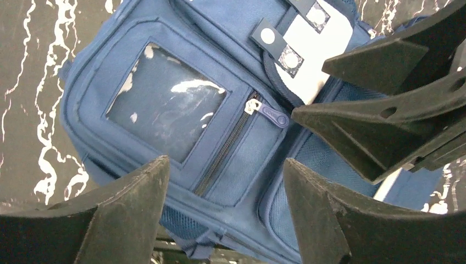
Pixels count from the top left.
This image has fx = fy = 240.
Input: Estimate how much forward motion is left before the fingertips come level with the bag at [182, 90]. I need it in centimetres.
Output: 8.0
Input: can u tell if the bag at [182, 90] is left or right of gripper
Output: left
